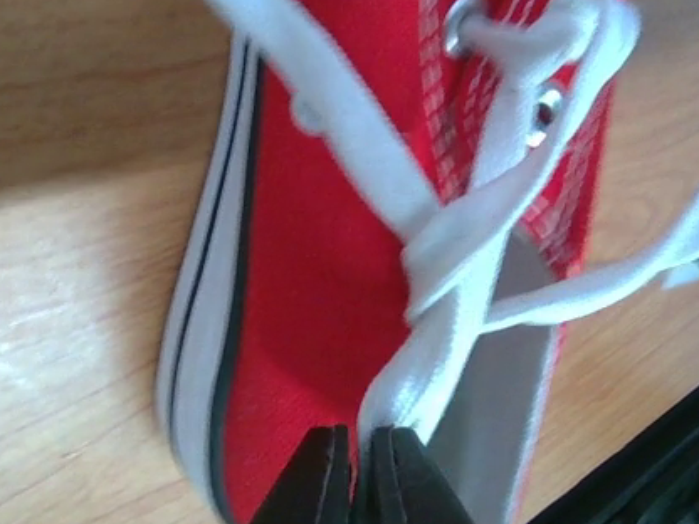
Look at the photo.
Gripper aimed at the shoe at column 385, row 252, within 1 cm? Nope
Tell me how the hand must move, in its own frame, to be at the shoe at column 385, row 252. Right by 0.3 cm, up by 2.6 cm, forward by 1.7 cm
